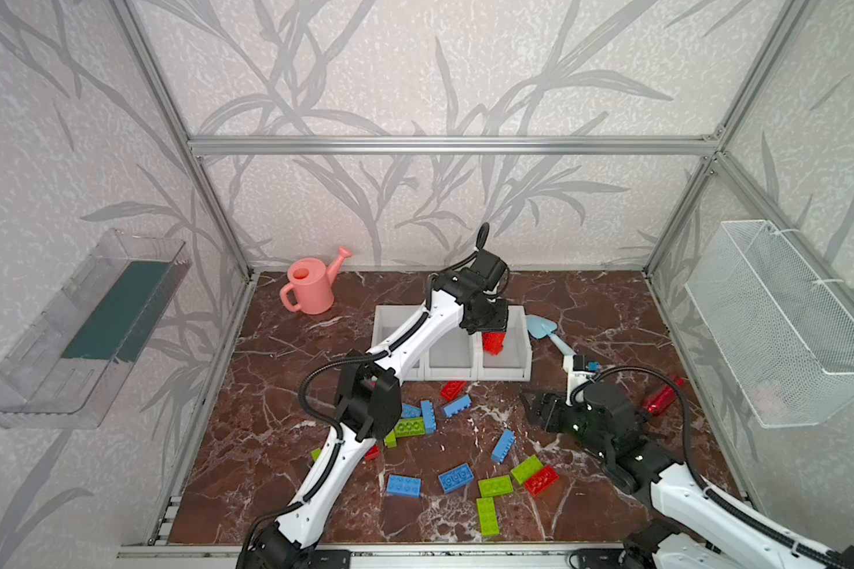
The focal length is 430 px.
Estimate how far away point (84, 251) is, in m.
0.706
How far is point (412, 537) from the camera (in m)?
0.789
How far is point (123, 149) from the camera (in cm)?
79.1
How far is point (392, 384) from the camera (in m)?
0.605
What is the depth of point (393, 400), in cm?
61.5
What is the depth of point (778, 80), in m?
0.825
